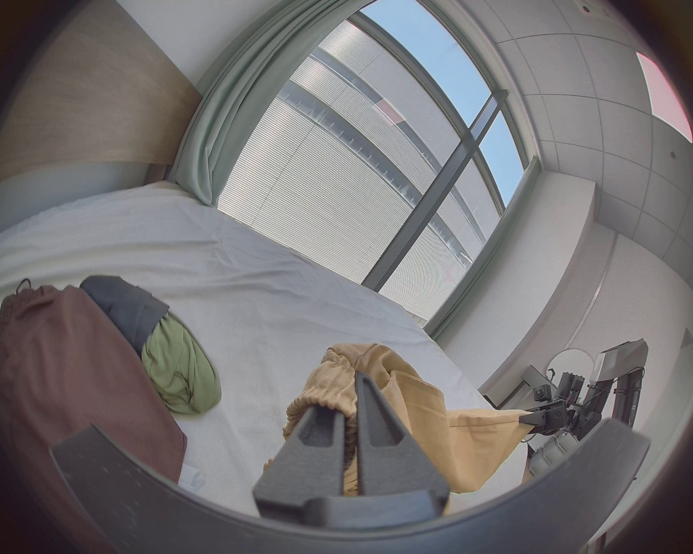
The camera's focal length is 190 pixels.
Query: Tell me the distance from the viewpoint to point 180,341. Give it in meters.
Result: Roughly 0.203 m.
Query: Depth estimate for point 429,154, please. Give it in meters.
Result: Roughly 1.272 m.
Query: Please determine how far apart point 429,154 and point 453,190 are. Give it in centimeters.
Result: Roughly 37.3 cm.
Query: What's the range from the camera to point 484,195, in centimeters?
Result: Roughly 156.6 cm.
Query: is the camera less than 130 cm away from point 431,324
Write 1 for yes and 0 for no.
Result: 0
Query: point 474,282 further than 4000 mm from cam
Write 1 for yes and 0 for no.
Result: 0
